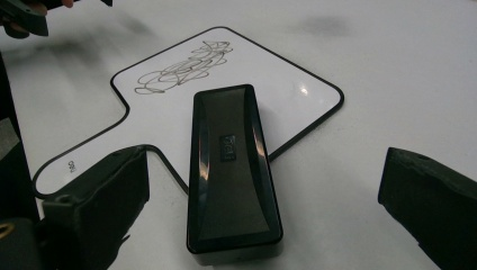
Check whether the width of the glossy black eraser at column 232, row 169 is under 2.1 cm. No
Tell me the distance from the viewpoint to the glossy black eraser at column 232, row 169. I'd estimate 14.8 cm.
